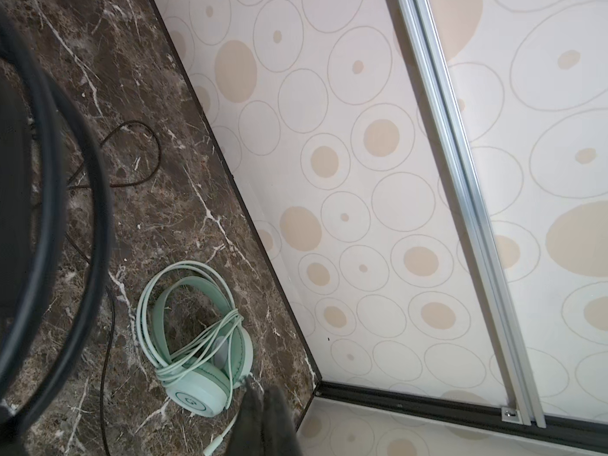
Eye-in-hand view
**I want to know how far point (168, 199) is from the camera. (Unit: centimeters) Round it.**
That's 50 centimeters.

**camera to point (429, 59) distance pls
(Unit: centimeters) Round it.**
That's 43 centimeters.

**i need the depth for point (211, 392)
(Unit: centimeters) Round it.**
I'd say 40 centimeters.

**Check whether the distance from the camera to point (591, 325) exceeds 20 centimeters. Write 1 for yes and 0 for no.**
1

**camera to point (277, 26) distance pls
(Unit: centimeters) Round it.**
52 centimeters from the camera.

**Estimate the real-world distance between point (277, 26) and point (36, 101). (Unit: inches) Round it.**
Somewhere around 21 inches.

